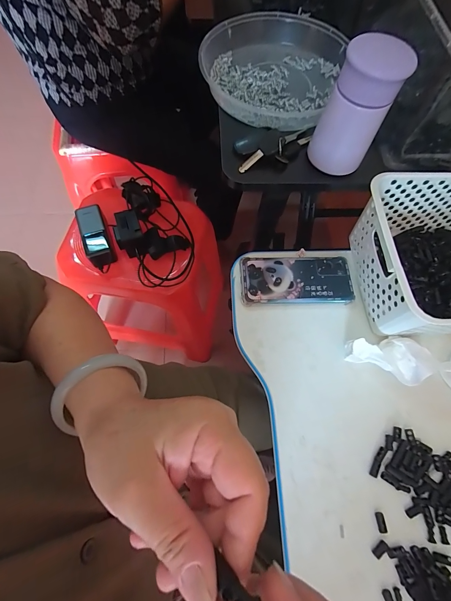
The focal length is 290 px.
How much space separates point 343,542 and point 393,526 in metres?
0.063

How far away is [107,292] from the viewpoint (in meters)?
0.666

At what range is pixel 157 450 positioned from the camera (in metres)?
0.140

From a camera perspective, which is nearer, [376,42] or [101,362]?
[101,362]

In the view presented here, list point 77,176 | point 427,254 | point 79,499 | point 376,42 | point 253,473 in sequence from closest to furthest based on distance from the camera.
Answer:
point 253,473 → point 79,499 → point 376,42 → point 427,254 → point 77,176

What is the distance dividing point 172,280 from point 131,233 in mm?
128

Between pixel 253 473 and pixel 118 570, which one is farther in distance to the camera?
pixel 118 570

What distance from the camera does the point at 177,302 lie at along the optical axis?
678mm

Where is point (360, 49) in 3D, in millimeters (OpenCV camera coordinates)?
(140, -260, 297)

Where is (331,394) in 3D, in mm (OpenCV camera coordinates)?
(140, 124, 378)

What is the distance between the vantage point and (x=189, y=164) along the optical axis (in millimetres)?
769

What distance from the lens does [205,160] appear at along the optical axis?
0.764 m

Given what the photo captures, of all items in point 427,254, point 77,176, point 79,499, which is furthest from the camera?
point 77,176

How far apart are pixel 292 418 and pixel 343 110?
375mm

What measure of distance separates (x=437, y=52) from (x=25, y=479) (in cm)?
70.2

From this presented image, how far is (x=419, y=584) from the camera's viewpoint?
30.4 cm

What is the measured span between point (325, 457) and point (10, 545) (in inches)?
12.33

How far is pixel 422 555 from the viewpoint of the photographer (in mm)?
317

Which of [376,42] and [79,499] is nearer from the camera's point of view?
[79,499]

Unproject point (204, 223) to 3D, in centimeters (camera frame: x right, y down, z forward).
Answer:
(-5.4, -20.1, 74.1)

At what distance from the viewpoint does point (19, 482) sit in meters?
0.181

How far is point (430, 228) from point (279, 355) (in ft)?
1.139

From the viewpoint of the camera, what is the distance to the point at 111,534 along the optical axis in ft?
0.749
